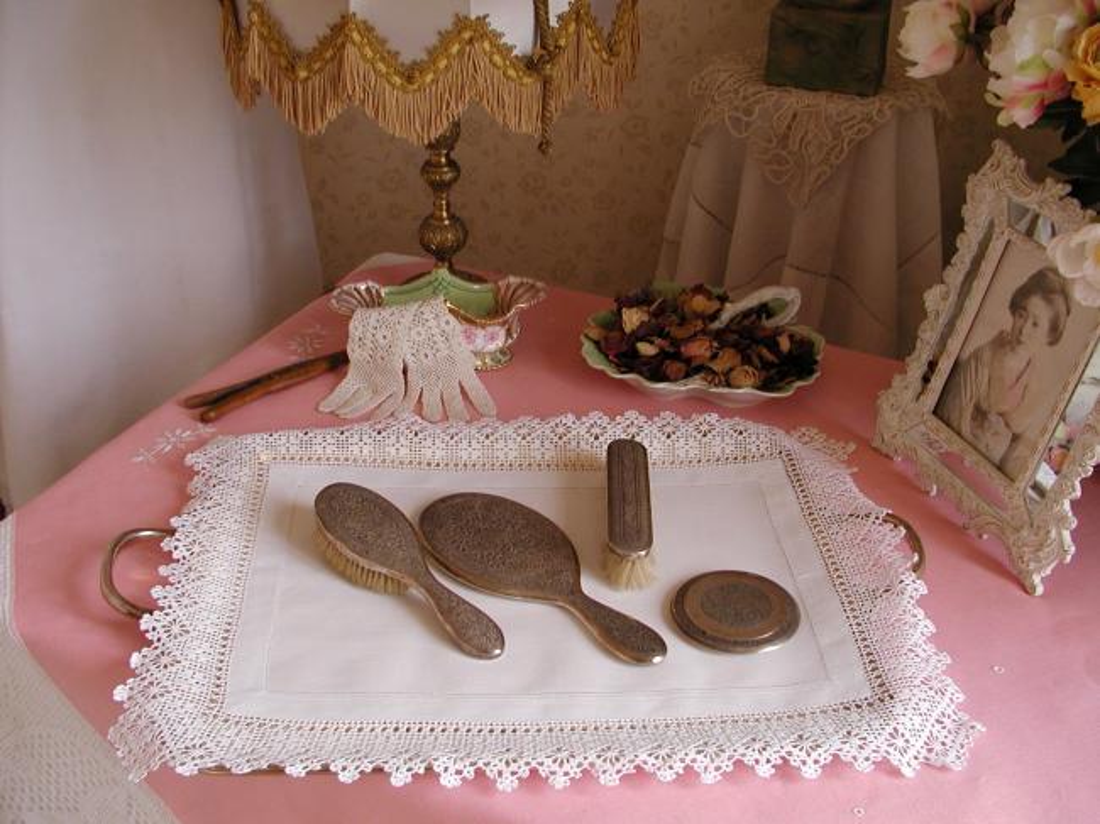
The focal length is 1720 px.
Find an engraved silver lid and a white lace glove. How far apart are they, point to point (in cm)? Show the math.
Engraved silver lid: pixel (735, 611), depth ≈ 118.9 cm
White lace glove: pixel (408, 366), depth ≈ 144.6 cm
Offset in the image plane ≈ 30.3 cm
Depth offset = 144.6 − 118.9 = 25.7 cm
Distance = √(offset in the image plane² + depth offset²) = √(30.3² + 25.7²) = 39.7 cm
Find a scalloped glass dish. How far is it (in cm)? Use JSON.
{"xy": [696, 383], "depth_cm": 142.5}
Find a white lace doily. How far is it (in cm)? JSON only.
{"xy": [510, 745], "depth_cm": 109.6}
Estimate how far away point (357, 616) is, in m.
1.19
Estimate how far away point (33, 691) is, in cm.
114.3
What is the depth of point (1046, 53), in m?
1.15
